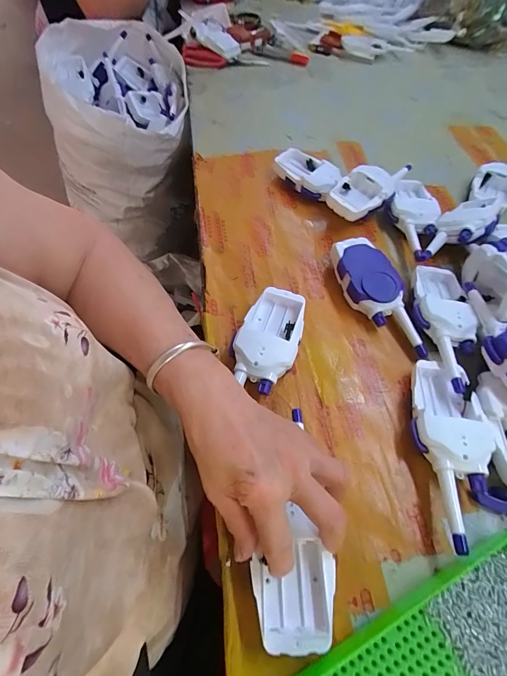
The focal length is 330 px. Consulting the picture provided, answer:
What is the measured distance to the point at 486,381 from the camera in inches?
13.30

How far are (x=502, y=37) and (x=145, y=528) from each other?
3.879 ft

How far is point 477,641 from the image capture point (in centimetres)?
23.9

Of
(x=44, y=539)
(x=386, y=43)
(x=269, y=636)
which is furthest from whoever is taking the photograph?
(x=386, y=43)

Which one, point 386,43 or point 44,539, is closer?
point 44,539

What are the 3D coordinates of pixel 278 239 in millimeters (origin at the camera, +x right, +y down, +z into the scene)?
(34, -134, 458)

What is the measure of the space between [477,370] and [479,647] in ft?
0.76

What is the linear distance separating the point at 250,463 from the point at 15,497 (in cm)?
13.0

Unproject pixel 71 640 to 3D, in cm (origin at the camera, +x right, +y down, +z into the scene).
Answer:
(-9.8, 16.4, 18.1)

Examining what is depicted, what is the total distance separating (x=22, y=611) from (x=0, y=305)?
15.4cm

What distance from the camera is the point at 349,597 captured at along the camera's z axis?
26.2cm

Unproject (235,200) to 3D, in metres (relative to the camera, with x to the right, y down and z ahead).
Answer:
(-0.028, -0.208, 0.506)

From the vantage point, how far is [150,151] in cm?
58.9

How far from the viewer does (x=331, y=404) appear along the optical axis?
34.3 cm

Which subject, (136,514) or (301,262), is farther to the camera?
(301,262)

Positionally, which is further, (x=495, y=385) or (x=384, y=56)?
(x=384, y=56)

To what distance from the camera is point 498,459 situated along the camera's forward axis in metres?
0.29

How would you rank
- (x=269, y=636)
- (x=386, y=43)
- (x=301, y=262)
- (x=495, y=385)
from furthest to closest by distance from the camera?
1. (x=386, y=43)
2. (x=301, y=262)
3. (x=495, y=385)
4. (x=269, y=636)

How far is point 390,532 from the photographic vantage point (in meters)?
0.29

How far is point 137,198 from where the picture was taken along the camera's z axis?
0.68m

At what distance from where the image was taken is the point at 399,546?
0.28m

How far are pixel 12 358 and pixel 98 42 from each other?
743mm
